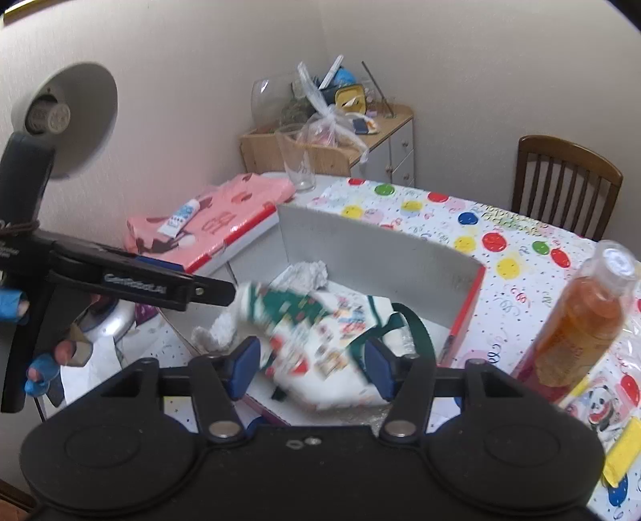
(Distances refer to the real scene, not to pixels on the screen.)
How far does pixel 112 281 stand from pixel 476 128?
1.179 metres

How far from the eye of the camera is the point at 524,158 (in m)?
0.817

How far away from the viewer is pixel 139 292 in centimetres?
14.1

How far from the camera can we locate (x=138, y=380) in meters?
0.081

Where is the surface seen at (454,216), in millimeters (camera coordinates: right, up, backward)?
(249, 100, -482)

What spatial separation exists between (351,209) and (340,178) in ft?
0.491

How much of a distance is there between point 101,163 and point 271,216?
16.99 inches

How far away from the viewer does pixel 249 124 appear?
31.42 inches

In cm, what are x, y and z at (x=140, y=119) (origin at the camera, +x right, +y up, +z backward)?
(-39.1, 34.4, -52.2)

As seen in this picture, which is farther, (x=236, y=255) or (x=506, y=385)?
(x=236, y=255)

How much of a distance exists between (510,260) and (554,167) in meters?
0.804

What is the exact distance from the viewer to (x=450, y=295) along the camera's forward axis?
0.956ft

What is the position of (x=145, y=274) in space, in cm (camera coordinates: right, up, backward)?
(-9.0, -0.1, -14.2)

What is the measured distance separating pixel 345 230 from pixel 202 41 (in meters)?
0.676

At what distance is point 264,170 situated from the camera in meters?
0.791

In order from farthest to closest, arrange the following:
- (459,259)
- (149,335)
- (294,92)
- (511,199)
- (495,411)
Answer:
(511,199), (294,92), (149,335), (459,259), (495,411)

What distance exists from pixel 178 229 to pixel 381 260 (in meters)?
0.454

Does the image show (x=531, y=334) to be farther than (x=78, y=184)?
No

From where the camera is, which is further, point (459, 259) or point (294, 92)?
point (294, 92)

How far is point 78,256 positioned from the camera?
116 millimetres

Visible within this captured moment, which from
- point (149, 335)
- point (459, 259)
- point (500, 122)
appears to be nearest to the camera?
point (459, 259)

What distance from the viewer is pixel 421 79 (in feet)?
2.926

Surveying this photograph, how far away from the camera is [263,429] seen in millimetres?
61
